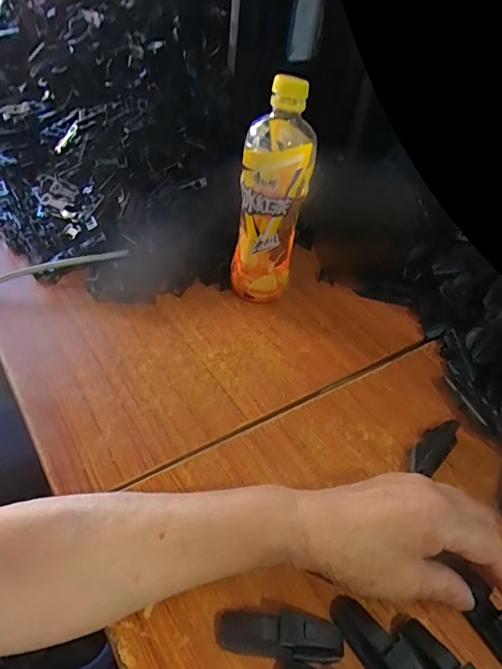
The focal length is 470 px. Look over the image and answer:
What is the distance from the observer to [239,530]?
0.908 feet

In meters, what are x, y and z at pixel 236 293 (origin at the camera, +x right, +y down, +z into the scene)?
(-0.016, -0.046, 0.530)

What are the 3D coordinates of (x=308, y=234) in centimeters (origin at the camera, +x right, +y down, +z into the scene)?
(7.9, -13.7, 63.7)

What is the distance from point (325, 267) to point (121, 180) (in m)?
0.278

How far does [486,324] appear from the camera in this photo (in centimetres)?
48.9

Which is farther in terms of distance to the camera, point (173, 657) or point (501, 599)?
point (501, 599)

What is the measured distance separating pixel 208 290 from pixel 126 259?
100 millimetres

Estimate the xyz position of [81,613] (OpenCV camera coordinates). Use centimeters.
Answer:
(-9.2, 15.2, 25.4)

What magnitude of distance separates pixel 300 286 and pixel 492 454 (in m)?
0.272

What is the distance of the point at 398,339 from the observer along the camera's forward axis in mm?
513

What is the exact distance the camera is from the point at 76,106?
69.6 centimetres

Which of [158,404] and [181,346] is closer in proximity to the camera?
[158,404]

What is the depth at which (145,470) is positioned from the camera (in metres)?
0.358

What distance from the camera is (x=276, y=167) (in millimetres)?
428

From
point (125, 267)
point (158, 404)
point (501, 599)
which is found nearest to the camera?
point (501, 599)

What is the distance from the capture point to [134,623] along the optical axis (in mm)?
282

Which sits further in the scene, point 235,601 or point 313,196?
point 313,196

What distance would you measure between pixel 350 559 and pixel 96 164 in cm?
54.0

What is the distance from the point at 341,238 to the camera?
61.6 centimetres

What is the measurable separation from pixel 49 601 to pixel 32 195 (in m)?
0.519

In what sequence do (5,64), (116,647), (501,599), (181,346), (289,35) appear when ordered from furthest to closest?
(5,64) > (289,35) > (181,346) > (501,599) > (116,647)

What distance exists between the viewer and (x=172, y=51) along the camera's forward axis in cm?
68.1

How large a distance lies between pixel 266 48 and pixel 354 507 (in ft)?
2.110
